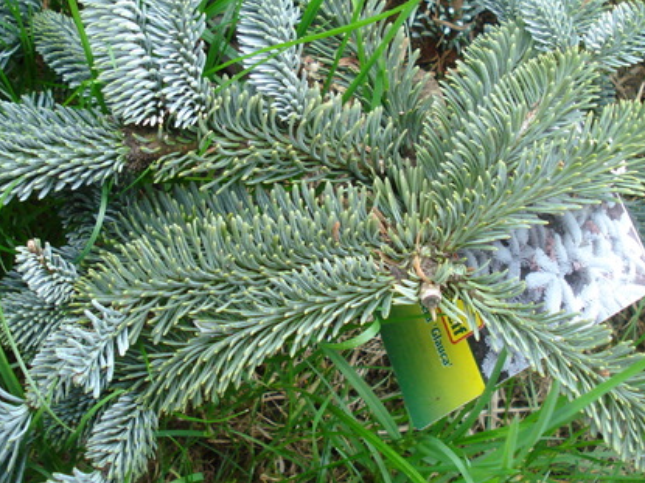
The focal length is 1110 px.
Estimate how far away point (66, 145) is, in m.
0.49
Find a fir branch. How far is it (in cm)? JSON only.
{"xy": [210, 243], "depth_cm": 45.0}
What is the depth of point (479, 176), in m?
0.43
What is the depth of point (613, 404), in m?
0.44
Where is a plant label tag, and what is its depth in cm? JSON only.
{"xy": [549, 280], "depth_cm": 49.5}
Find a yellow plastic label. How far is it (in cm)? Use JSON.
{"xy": [431, 362], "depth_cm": 50.1}
